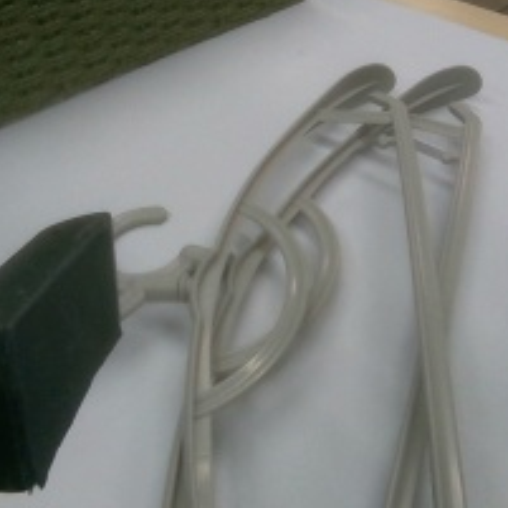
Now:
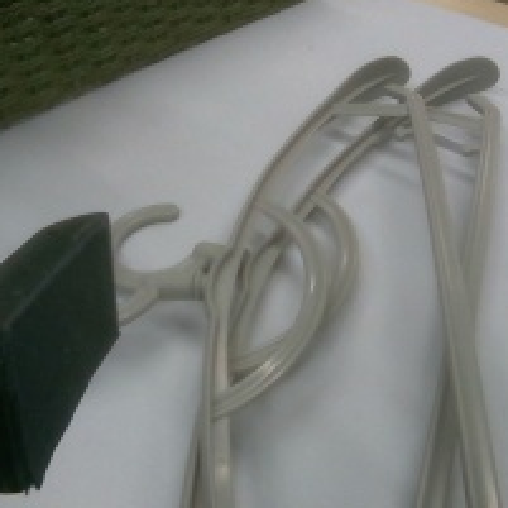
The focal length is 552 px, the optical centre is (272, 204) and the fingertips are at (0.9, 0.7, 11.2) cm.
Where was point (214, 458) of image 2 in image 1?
[195, 456]
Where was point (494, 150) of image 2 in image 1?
[473, 158]
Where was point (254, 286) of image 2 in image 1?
[237, 289]
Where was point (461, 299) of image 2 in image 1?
[435, 301]
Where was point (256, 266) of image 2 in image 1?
[240, 269]
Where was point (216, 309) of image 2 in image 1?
[200, 311]
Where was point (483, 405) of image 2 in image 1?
[454, 405]
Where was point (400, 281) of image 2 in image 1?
[379, 285]
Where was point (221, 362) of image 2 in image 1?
[204, 362]
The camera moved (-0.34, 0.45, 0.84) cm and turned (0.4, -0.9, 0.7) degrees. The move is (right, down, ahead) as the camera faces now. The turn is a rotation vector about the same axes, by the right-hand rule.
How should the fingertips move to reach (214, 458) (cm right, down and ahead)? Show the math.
In image 1: (195, 456)
Lens distortion: small
With the camera's turn undone = (195, 456) rotated by (-0.4, 0.9, -0.7) degrees = (207, 461)
Shift in x = 207 - 214 = -7 px, too small to triangulate
Depth by eye ≈ 19.8 cm
Right of the camera = (x - centre x) × depth / focal length = (214 - 272) × 19.8 / 552 = -2.1 cm
Down from the camera = (y - centre y) × depth / focal length = (458 - 204) × 19.8 / 552 = 9.1 cm
From the fingertips = (right, down, depth) - fingertips = (-2.1, 9.1, 19.8) - (0.9, 0.7, 11.2) = (-3.0, 8.4, 8.6) cm
If I closed now, would that point be between the fingertips? no
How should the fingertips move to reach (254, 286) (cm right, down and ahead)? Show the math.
In image 1: (237, 289)
Lens distortion: small
With the camera's turn undone = (237, 289) rotated by (-0.4, 0.9, -0.7) degrees = (247, 293)
Shift in x = 247 - 254 = -7 px, too small to triangulate
Depth by eye ≈ 25.9 cm
Right of the camera = (x - centre x) × depth / focal length = (254 - 272) × 25.9 / 552 = -0.8 cm
Down from the camera = (y - centre y) × depth / focal length = (286 - 204) × 25.9 / 552 = 3.8 cm
From the fingertips = (right, down, depth) - fingertips = (-0.8, 3.8, 25.9) - (0.9, 0.7, 11.2) = (-1.7, 3.1, 14.7) cm
If I closed now, would that point be between the fingertips? no
